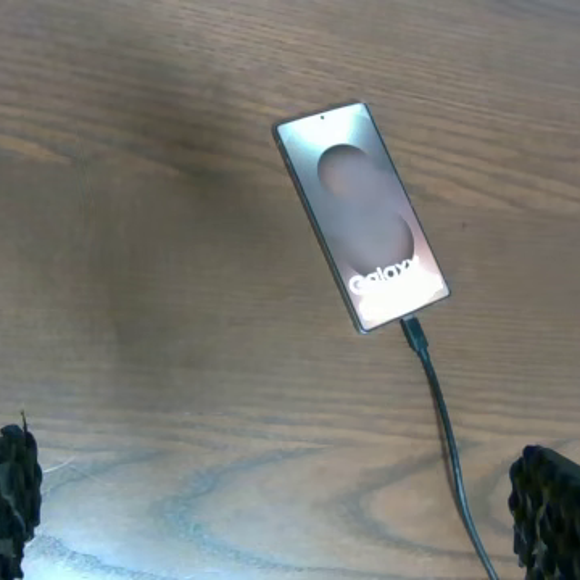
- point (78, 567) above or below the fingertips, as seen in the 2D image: below
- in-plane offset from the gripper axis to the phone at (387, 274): right 2.8 inches and down 3.2 inches
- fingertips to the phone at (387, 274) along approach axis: 10.6 inches
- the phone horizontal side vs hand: right
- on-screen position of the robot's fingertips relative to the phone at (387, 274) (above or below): below
